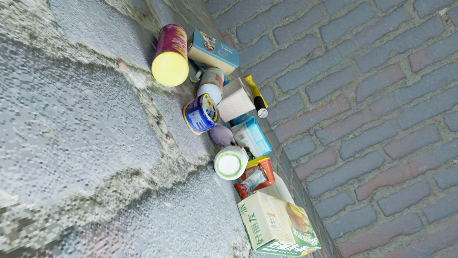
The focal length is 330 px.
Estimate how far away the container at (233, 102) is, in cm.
104.5
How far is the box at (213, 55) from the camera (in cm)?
105.9
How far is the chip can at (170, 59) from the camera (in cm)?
72.0
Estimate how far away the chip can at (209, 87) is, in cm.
95.6
